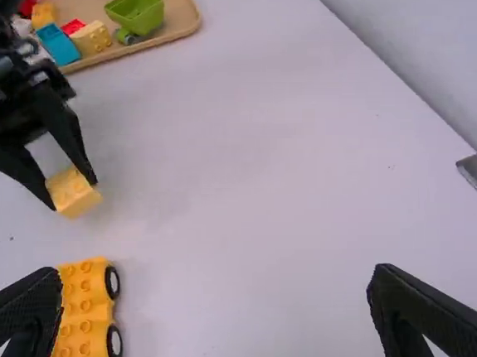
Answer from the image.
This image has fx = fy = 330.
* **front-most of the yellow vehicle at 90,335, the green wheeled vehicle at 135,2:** yellow vehicle
